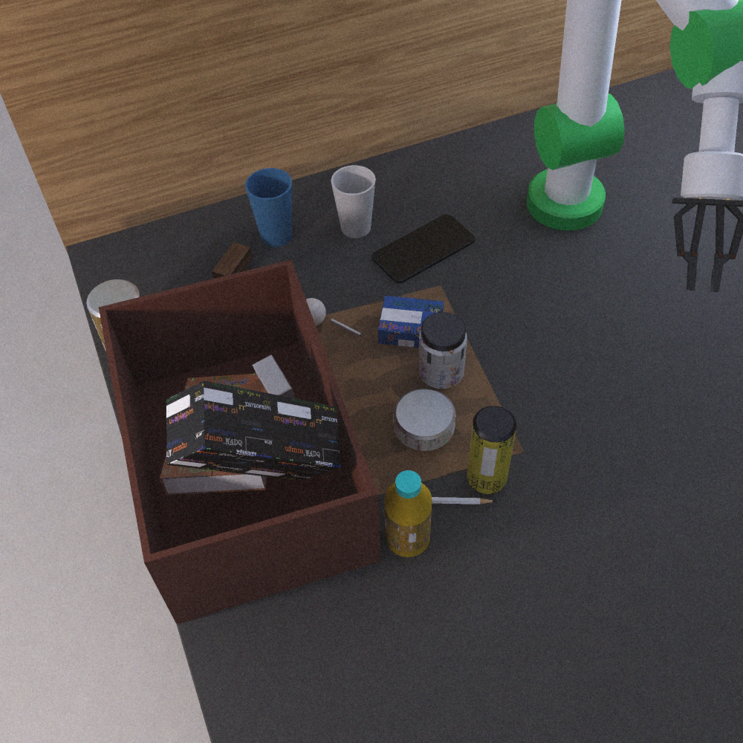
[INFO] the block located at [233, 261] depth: 1.4 m
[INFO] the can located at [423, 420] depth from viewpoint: 1.2 m
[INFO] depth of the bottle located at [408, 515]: 1.1 m
